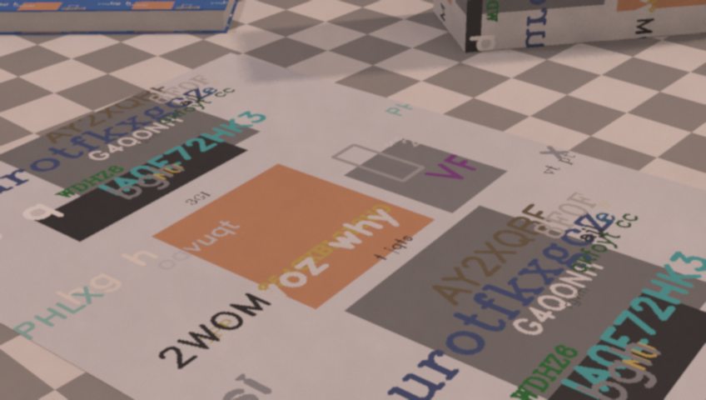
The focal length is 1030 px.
### Say the depth of the surface at (151,388). In inches, please.
approximately 11.5 inches

### Estimate the true distance between the surface at (6,92) and the surface at (151,388). In inches, please.
approximately 9.3 inches

### whats closer to the camera the surface at (543,355) or the surface at (447,172)
the surface at (543,355)

### So which is further, the surface at (6,92) or the surface at (445,375)?
the surface at (6,92)

